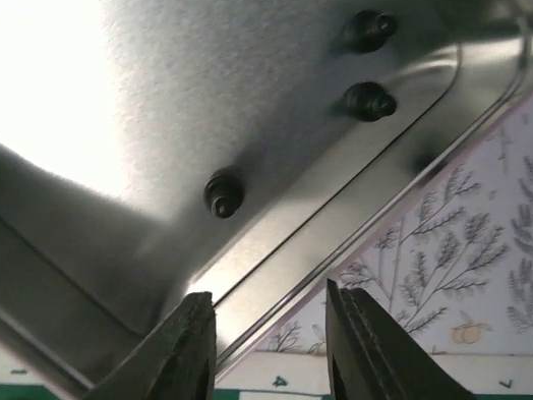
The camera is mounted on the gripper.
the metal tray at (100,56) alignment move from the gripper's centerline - left by 0.069 metres and up by 0.036 metres
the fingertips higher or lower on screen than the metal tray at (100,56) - lower
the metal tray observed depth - 0.164 metres
